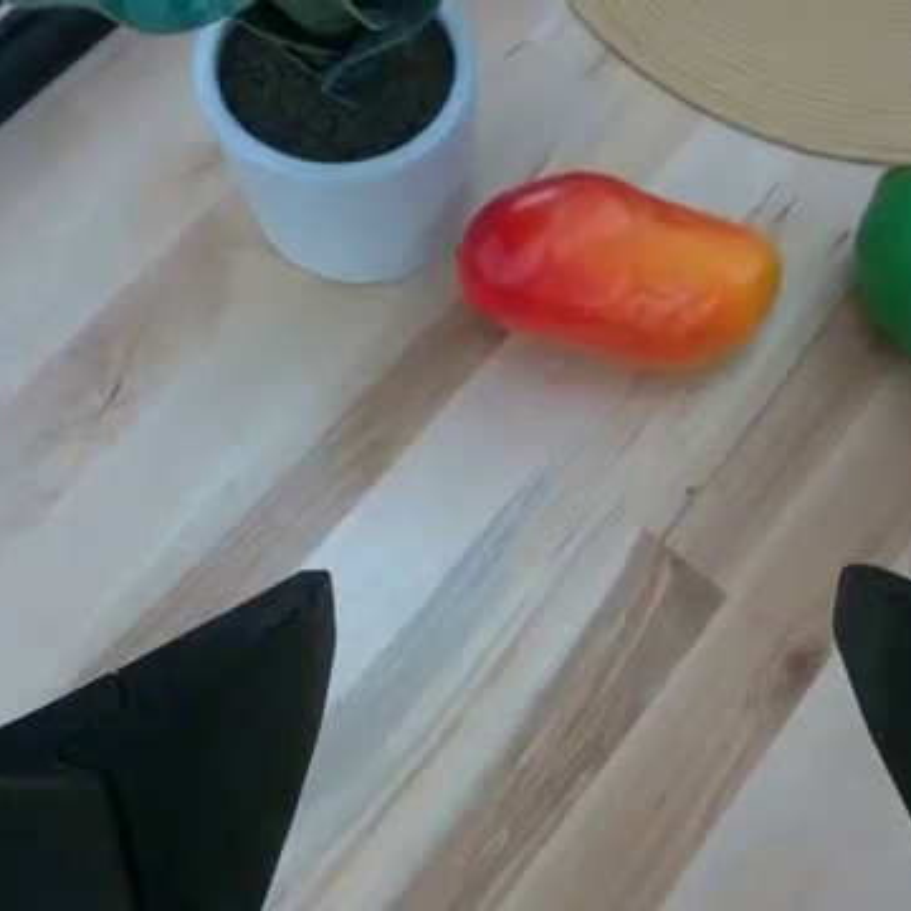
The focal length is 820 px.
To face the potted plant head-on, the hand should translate 2.6in to the left and 3.2in up.
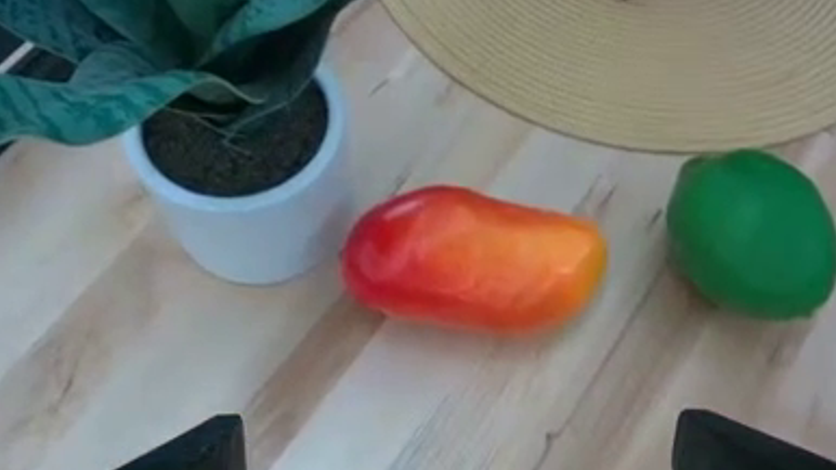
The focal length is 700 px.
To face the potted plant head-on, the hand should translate 3.1in to the left and 2.9in up.
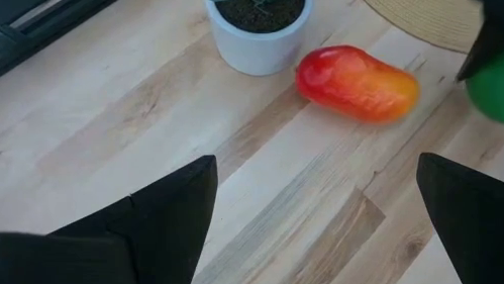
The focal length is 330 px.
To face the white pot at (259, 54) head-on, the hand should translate 1.5in to the left and 0.1in up.
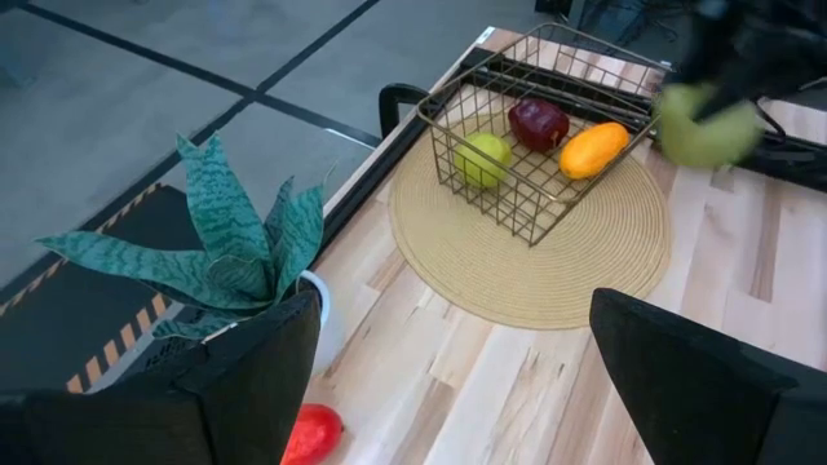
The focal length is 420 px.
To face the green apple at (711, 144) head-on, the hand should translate 9.8in to the right and 0.3in up.
